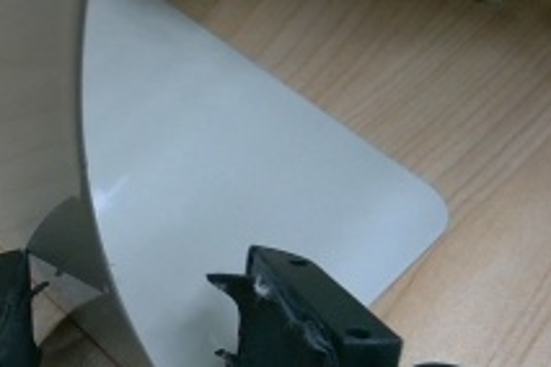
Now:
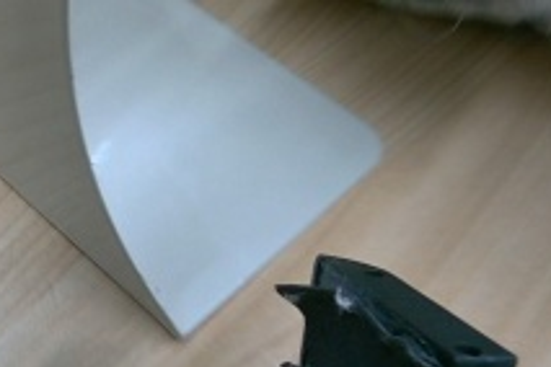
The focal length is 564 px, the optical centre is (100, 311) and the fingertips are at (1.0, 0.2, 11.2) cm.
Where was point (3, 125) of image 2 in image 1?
[8, 183]
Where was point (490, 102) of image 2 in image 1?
out of view
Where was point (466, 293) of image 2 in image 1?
out of view
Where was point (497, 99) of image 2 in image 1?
out of view
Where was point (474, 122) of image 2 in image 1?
[550, 178]
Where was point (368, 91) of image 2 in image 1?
[426, 142]
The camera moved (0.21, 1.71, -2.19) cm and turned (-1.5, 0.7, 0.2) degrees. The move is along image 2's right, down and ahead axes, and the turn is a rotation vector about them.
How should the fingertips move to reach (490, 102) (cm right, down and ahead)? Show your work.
Match in image 1: out of view, so can't triangulate
Depth by eye ≈ 15.9 cm
Right of the camera ≈ 11.1 cm
Down from the camera ≈ -6.0 cm
Offset = (right, down, depth) − fingertips = (11.1, -6.0, 15.9) − (1.0, 0.2, 11.2) = (10.1, -6.2, 4.7) cm
Is that point where the fingertips would close? no
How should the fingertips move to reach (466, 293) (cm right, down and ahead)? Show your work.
Match in image 1: out of view, so can't triangulate
Depth by eye ≈ 13.2 cm
Right of the camera = (x − centre x) × depth ÷ focal length = (466 − 100) × 13.2 ÷ 564 = 8.6 cm
Down from the camera = (y − centre y) × depth ÷ focal length = (293 − 311) × 13.2 ÷ 564 = -0.4 cm
Offset = (right, down, depth) − fingertips = (8.6, -0.4, 13.2) − (1.0, 0.2, 11.2) = (7.6, -0.6, 2.0) cm
Is that point where the fingertips would close? no
